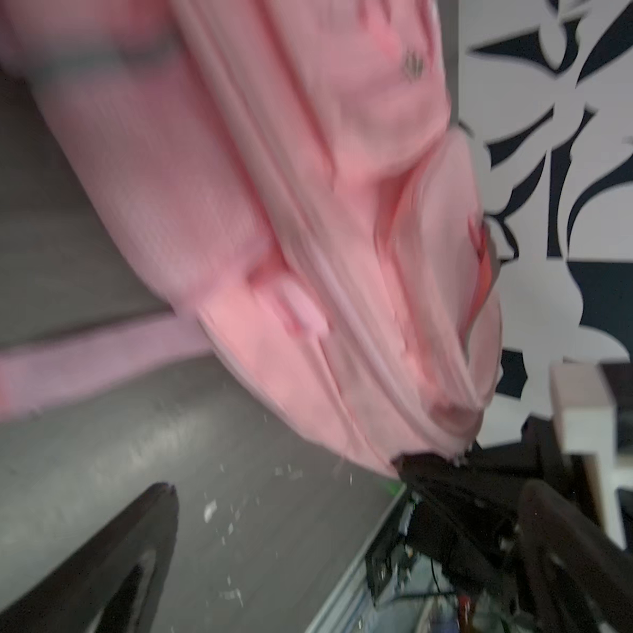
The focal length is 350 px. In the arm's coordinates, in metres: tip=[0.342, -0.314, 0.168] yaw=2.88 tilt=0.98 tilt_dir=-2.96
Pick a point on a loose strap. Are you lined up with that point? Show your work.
Loose strap: pixel (71, 372)
Spot straight below the gripper: (96, 390)
Gap right in the picture ≈ -0.010 m
Gap up in the picture ≈ 0.012 m
Picture right, in the arm's axes = (cos(yaw), sin(yaw)) = (cos(2.88), sin(2.88)) = (-0.966, 0.259)
Picture up, in the arm's axes = (-sin(yaw), cos(yaw)) = (-0.259, -0.966)
Move = gap right × picture right + gap up × picture up = -0.010 × (-0.966, 0.259) + 0.012 × (-0.259, -0.966) = (0.007, -0.014) m
New position = tip + move = (0.342, -0.314) + (0.007, -0.014) = (0.349, -0.328) m
Distance to move = √(0.007² + (-0.014)²) = 0.016 m
Lined up (within 0.02 m)? 0.016 < 0.02, so yes
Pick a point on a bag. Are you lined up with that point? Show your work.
Bag: pixel (262, 191)
Spot straight below the gripper: (96, 390)
Gap right in the picture ≈ 0.035 m
Gap up in the picture ≈ 0.090 m
Picture right, in the arm's axes = (cos(yaw), sin(yaw)) = (cos(2.88), sin(2.88)) = (-0.966, 0.259)
Picture up, in the arm's axes = (-sin(yaw), cos(yaw)) = (-0.259, -0.966)
Move = gap right × picture right + gap up × picture up = 0.035 × (-0.966, 0.259) + 0.090 × (-0.259, -0.966) = (-0.057, -0.078) m
New position = tip + move = (0.342, -0.314) + (-0.057, -0.078) = (0.285, -0.392) m
Distance to move = √((-0.057)² + (-0.078)²) = 0.097 m
Lined up (within 0.02 m)? 0.097 ≥ 0.02, so no
